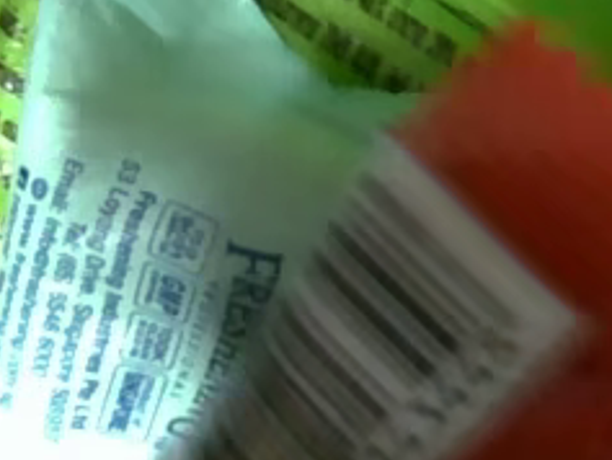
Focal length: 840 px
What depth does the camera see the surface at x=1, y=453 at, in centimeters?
7.2 cm
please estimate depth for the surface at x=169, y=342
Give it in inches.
2.8 in
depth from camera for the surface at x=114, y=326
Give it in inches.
2.8 in
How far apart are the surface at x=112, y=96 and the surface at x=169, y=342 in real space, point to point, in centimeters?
2.2 cm
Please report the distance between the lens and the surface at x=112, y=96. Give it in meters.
0.072 m
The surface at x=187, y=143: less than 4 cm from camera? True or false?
False
